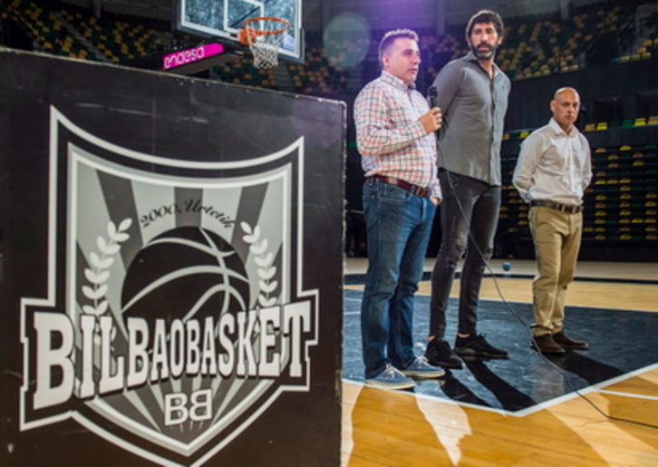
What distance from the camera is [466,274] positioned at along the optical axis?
9.95ft

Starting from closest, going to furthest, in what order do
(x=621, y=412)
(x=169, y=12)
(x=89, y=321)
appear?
(x=89, y=321), (x=621, y=412), (x=169, y=12)

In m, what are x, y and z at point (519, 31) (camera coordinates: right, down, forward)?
(4.89, -5.19, 16.52)

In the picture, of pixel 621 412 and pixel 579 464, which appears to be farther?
pixel 621 412

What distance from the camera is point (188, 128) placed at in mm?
1068

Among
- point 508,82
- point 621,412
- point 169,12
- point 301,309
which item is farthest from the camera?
point 169,12

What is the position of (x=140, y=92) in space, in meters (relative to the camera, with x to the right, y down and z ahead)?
(-0.30, -0.22, 1.02)

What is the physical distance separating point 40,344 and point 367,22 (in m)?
18.3

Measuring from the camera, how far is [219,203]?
109 cm

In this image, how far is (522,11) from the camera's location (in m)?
16.9

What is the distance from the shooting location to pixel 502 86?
3.09 m

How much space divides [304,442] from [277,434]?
0.06 meters

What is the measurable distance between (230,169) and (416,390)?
155 cm

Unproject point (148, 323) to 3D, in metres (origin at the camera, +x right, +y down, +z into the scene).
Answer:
(-0.29, 0.14, 1.03)

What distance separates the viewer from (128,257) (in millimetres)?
1012

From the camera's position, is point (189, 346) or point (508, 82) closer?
point (189, 346)

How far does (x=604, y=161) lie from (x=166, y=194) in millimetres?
13959

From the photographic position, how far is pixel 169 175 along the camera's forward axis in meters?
1.04

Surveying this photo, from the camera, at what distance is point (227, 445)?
110 centimetres

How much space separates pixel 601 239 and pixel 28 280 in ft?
46.4

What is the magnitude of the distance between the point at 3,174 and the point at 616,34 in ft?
52.1

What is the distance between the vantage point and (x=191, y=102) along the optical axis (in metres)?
1.07

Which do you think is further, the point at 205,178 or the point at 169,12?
the point at 169,12
